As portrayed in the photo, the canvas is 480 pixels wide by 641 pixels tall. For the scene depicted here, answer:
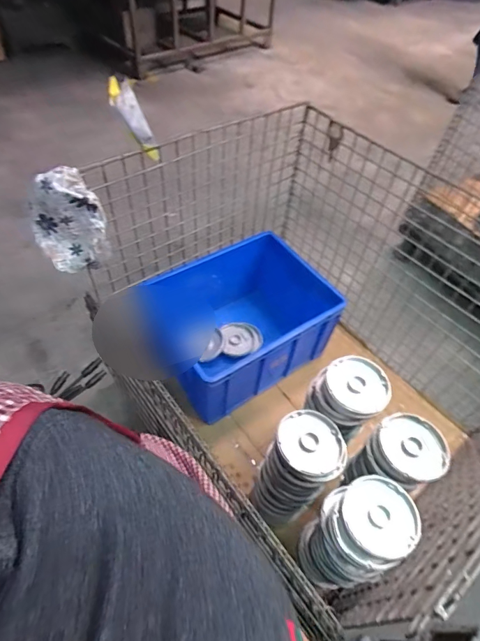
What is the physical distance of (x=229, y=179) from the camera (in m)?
1.15

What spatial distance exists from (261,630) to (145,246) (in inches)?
41.41

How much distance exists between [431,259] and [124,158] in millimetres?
847

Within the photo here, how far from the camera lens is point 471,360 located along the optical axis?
1137 millimetres

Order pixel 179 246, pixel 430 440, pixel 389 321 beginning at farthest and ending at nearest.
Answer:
pixel 389 321
pixel 179 246
pixel 430 440

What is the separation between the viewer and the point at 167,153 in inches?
37.56

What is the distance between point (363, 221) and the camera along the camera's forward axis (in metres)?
1.21

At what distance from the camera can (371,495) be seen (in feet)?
2.50

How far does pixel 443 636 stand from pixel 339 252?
1045mm

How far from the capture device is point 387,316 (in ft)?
4.39

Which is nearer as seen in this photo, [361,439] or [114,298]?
[361,439]

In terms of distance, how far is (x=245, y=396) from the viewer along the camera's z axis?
1.28 m

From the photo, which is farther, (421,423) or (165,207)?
(165,207)

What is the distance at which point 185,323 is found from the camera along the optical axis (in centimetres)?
130.4

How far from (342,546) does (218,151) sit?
0.97 metres

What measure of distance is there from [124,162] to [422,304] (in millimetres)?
927

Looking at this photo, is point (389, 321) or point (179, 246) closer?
point (179, 246)

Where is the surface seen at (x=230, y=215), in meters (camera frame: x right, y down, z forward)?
(-0.030, -0.330, 1.223)

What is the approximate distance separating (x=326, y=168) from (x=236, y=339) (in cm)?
63.7

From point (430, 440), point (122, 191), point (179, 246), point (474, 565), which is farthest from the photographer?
point (179, 246)

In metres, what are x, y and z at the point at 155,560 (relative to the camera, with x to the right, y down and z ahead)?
(-0.029, 0.083, 0.135)

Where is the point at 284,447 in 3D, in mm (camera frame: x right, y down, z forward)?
(91, 261, 800)

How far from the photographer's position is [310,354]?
1.39m
